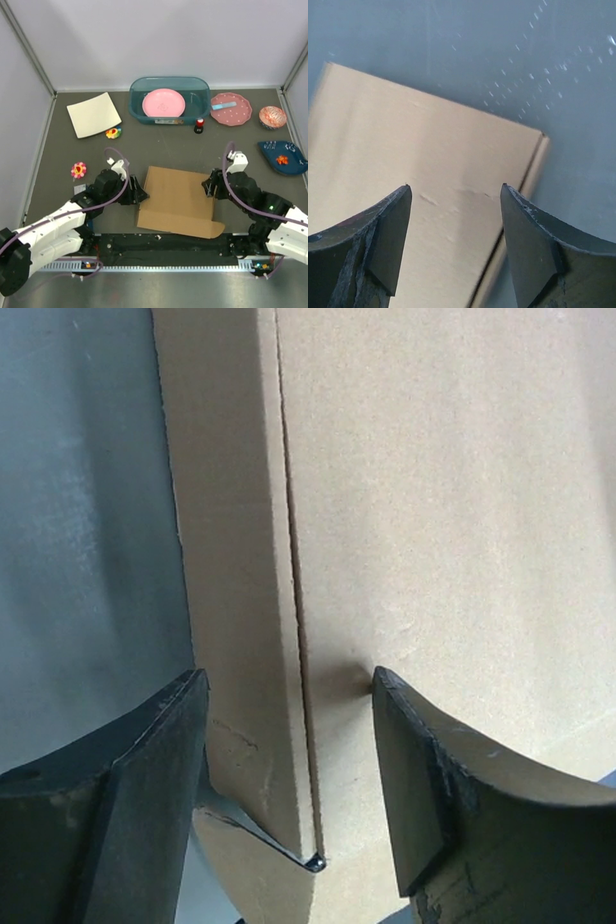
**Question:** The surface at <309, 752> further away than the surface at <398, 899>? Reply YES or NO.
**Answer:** NO.

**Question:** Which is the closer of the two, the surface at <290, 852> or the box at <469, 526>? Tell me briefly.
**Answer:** Pretty sure it's the surface at <290, 852>.

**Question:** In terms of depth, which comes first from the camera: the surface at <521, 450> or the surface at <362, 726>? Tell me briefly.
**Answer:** Should be the surface at <362, 726>.

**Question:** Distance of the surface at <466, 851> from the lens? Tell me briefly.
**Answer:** Close to 0.070 m.

